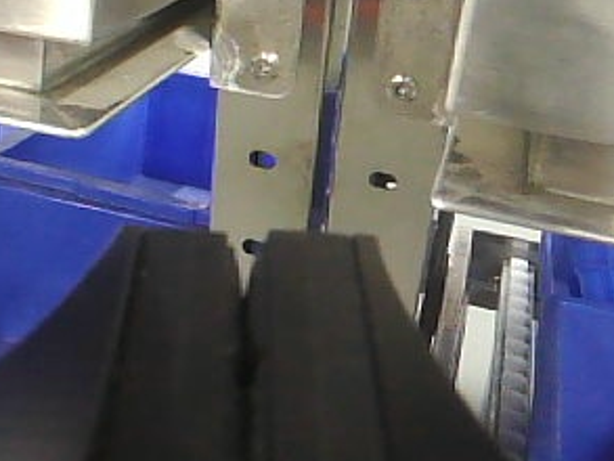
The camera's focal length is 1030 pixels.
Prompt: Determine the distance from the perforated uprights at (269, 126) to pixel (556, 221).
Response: Approx. 18.5 cm

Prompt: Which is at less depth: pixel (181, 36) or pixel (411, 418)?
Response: Pixel (411, 418)

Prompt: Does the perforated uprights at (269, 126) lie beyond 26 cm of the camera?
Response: Yep

